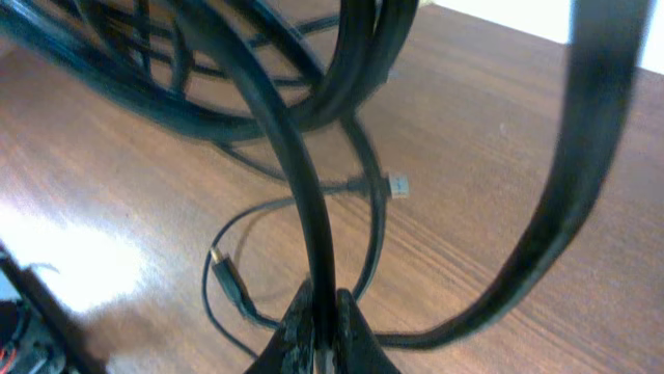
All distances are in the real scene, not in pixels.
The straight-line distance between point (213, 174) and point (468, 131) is 36.9 cm.
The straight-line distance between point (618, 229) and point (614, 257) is 3.6 cm.
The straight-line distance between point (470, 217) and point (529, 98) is 21.3 cm.
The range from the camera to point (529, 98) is 48.1 cm.
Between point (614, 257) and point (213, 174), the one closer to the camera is point (614, 257).
